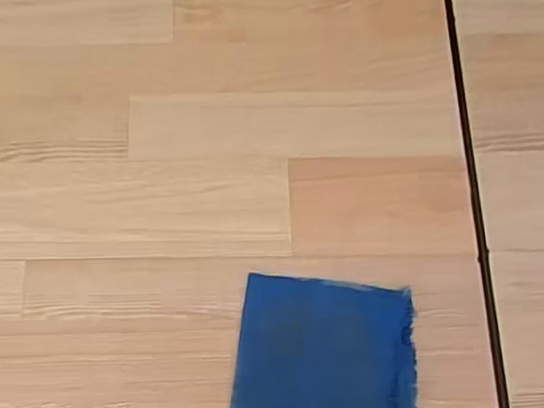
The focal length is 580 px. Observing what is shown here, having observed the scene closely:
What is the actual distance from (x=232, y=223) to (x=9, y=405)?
0.26 metres

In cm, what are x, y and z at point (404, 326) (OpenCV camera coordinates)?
(11.4, 10.8, 51.4)

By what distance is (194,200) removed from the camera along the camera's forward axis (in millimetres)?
543

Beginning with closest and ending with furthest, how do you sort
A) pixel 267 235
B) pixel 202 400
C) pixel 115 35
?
1. pixel 202 400
2. pixel 267 235
3. pixel 115 35

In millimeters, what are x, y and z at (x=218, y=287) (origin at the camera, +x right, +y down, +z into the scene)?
(-49, 76, 516)

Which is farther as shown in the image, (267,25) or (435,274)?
(267,25)

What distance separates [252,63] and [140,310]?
0.914 feet

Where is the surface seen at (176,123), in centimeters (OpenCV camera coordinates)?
(-9.5, -7.9, 57.0)

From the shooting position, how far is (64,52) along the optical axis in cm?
58.2

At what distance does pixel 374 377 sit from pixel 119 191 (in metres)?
0.28

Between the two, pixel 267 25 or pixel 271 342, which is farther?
pixel 267 25

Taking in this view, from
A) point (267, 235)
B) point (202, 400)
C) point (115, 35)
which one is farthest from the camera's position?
point (115, 35)

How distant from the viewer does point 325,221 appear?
1.822 feet

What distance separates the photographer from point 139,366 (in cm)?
48.9

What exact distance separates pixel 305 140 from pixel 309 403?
0.25 m

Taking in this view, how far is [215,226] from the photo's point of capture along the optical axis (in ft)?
1.76

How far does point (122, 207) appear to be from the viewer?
1.743 feet

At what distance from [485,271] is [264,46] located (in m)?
0.31

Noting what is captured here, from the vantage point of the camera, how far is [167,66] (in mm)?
590

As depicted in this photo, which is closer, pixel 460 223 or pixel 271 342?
pixel 271 342

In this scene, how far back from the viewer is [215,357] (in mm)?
497

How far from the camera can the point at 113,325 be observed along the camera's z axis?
497mm

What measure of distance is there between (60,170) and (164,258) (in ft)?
0.44
